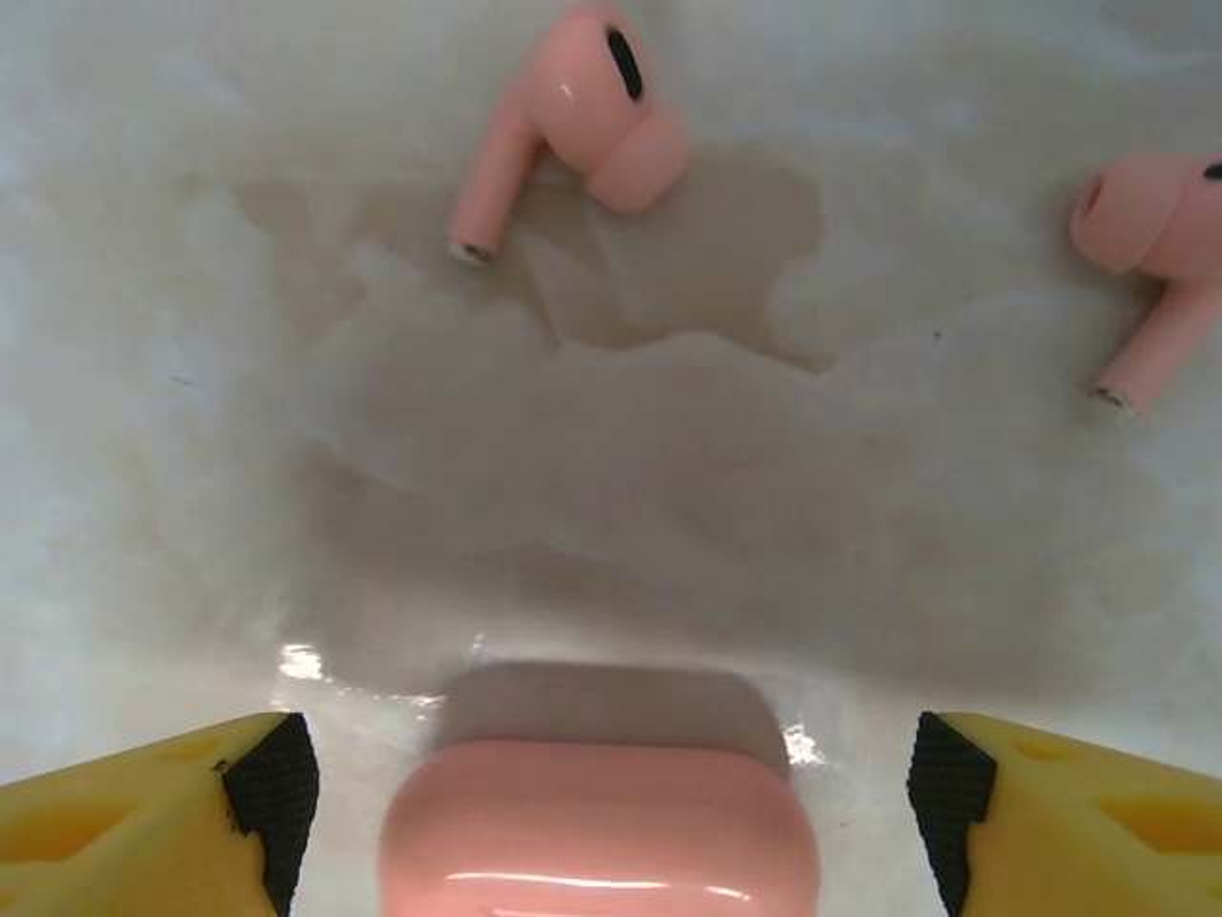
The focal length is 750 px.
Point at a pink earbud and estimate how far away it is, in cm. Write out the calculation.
Position in the image: (1148, 218)
Opposite edges: (1146, 155), (1146, 407)
Apparent size = 407 − 155 = 252 px
Physical size ≈ 3.0 cm
Distance = focal length × physical size / apparent size = 750 × 3.0 / 252 = 8.9 cm
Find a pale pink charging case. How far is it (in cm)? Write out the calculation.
Position in the image: (503, 830)
Opposite edges: (384, 829), (810, 829)
Apparent size = 810 − 384 = 426 px
Physical size ≈ 5.7 cm
Distance = focal length × physical size / apparent size = 750 × 5.7 / 426 = 10.0 cm
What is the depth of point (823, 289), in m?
0.097
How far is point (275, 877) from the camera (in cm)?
8.4
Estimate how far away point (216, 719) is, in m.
0.114
